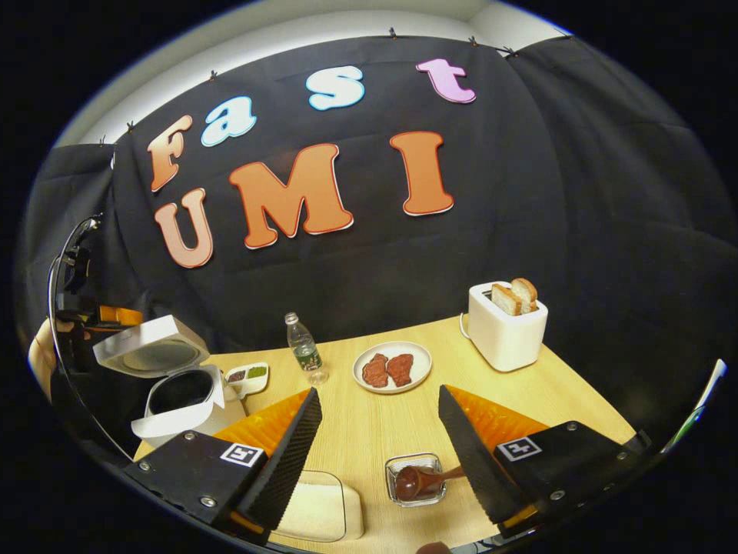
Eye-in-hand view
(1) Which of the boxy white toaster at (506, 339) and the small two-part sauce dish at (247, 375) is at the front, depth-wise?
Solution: The boxy white toaster.
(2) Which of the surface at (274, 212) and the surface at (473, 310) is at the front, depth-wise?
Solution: The surface at (473, 310).
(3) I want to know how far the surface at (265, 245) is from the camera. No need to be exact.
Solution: 29 inches.
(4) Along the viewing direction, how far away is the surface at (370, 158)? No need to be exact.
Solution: 25 inches.
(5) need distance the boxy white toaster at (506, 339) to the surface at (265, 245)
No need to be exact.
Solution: 28 inches.
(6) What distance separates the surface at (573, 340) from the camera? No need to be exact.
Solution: 26 inches.
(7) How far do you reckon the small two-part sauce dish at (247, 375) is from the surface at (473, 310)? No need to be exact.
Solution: 26 inches.
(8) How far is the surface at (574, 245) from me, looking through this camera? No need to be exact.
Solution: 26 inches.
